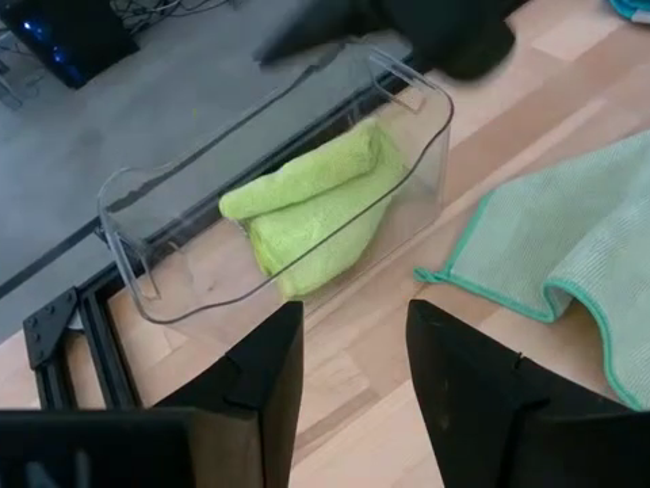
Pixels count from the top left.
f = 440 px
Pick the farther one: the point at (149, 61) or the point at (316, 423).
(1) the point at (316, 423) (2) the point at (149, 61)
(2)
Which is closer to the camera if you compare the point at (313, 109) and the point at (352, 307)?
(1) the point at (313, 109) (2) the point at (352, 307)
(2)
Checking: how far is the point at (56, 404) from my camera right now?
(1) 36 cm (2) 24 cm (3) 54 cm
(1)
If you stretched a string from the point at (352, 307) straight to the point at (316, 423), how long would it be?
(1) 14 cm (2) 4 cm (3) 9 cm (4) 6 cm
(3)
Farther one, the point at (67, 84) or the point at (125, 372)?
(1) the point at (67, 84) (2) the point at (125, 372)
(1)
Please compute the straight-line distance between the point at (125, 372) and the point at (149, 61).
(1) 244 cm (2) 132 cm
(1)
